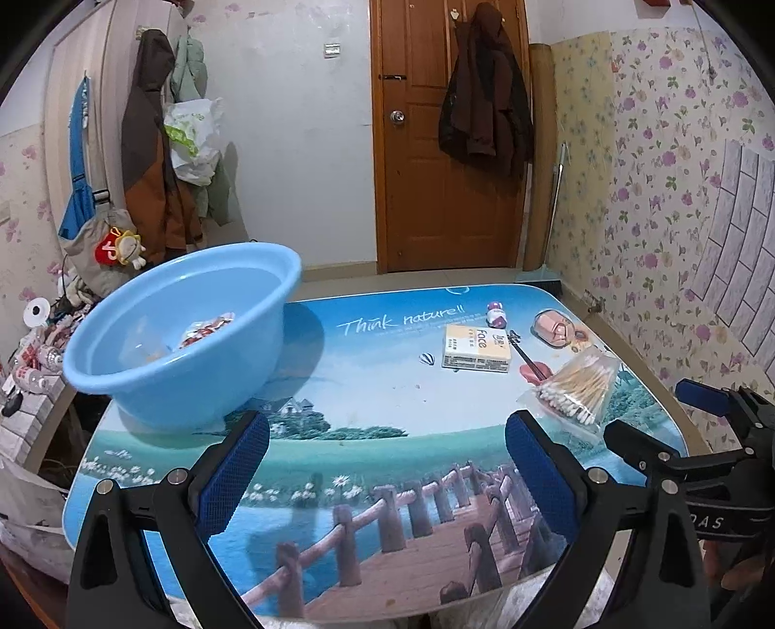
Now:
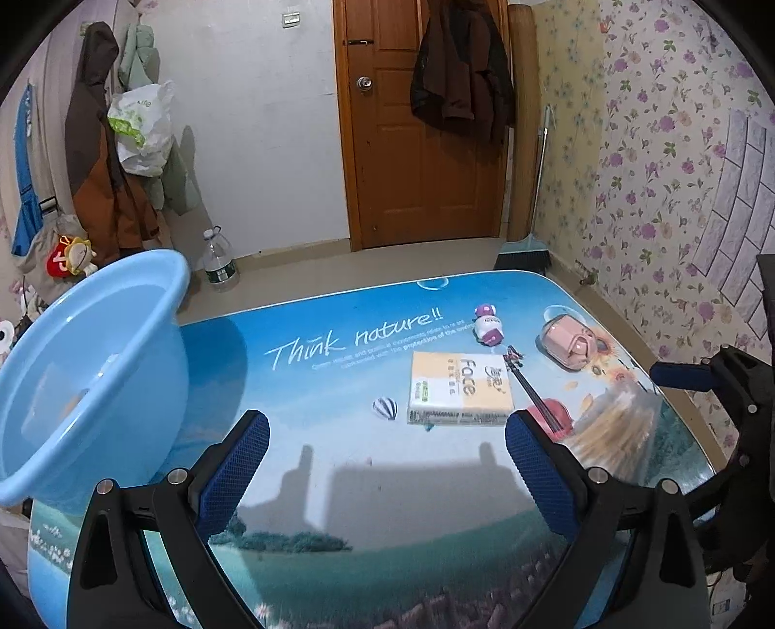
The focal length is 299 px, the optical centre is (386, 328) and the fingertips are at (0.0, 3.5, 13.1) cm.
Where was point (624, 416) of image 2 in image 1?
[588, 370]
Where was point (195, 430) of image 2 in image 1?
[285, 371]
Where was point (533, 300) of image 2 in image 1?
[532, 304]
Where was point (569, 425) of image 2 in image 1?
[551, 377]
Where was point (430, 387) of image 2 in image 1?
[458, 342]
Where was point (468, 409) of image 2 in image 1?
[481, 356]
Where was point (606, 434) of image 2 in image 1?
[574, 379]
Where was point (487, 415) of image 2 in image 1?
[494, 361]
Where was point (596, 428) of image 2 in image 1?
[568, 376]
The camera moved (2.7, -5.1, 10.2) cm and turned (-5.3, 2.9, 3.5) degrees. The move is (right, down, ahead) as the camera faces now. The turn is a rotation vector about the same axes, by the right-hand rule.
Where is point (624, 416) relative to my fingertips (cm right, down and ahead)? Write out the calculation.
Match in image 1: (588, 370)
Lens distortion: too large to triangulate
Estimated depth ≈ 13.9 cm
Right of the camera ≈ 15.1 cm
Down from the camera ≈ 5.6 cm
From the fingertips = (right, down, depth) - fingertips = (15.1, 5.6, 13.9) - (0.0, 3.5, 13.1) = (15.1, 2.1, 0.8) cm
Between the fingers? no
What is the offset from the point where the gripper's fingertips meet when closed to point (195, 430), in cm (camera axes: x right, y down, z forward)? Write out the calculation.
Match in image 1: (285, 371)
Lens distortion: too large to triangulate
Estimated depth ≈ 17.2 cm
Right of the camera ≈ -13.6 cm
Down from the camera ≈ 7.3 cm
From the fingertips = (right, down, depth) - fingertips = (-13.6, 7.3, 17.2) - (0.0, 3.5, 13.1) = (-13.6, 3.8, 4.1) cm
Between the fingers? no
